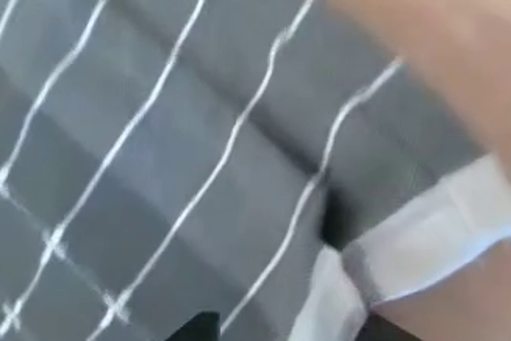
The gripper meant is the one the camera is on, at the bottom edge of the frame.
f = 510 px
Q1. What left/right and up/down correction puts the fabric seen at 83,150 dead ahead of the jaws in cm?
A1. left 6.3 / up 2.8

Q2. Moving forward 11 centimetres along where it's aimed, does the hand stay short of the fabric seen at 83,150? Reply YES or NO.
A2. NO

